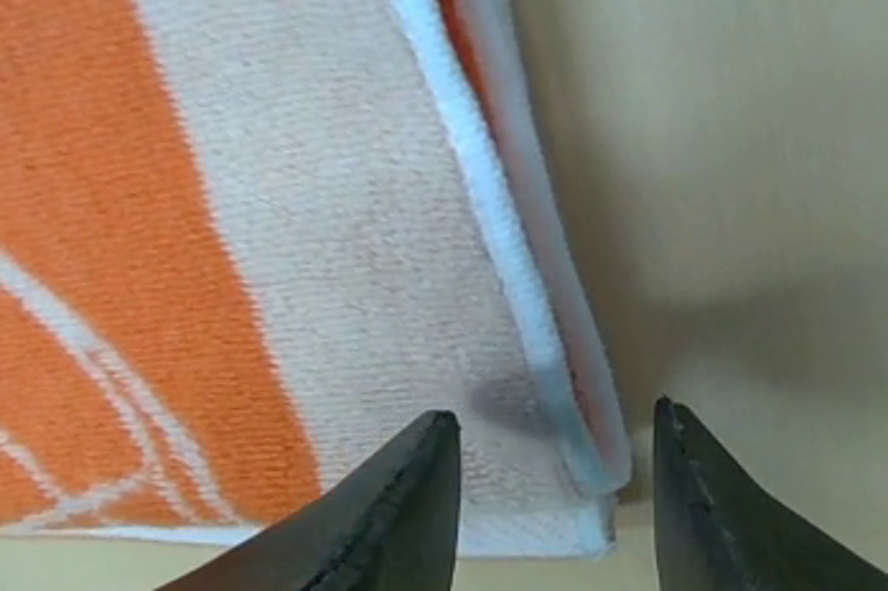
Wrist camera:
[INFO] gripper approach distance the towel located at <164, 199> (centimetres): 3.9
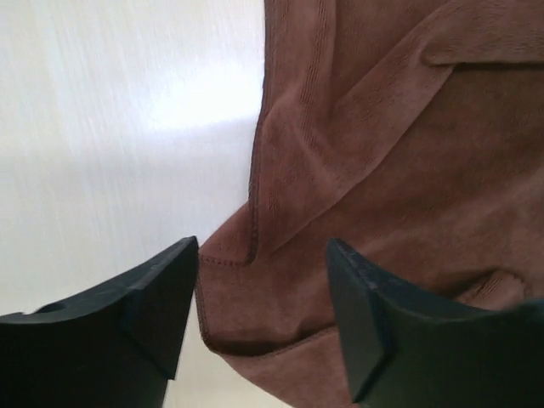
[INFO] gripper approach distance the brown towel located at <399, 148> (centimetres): 7.2
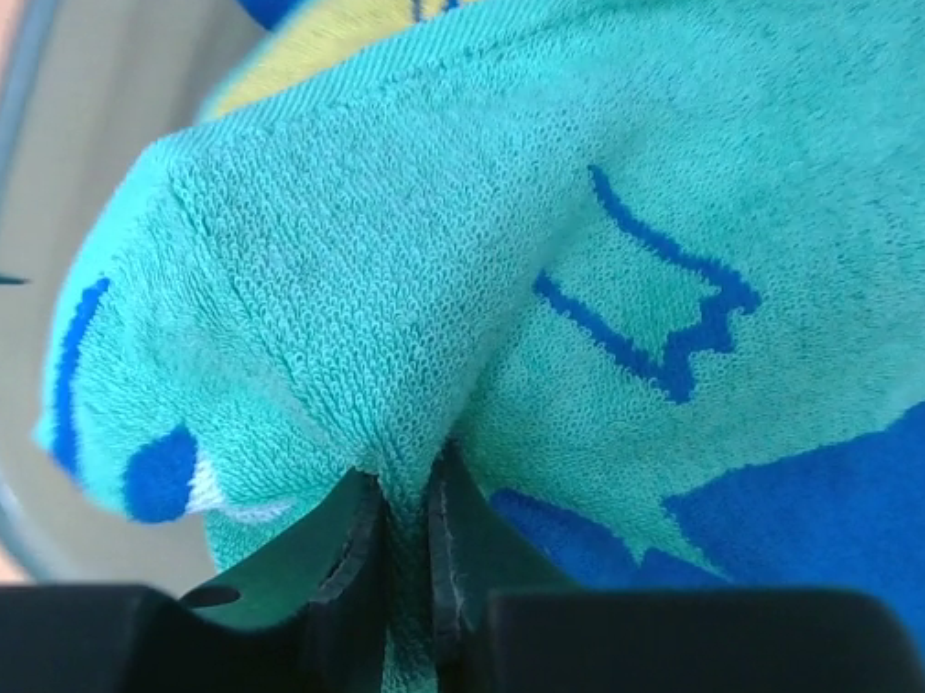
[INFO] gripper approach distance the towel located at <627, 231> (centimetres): 4.6
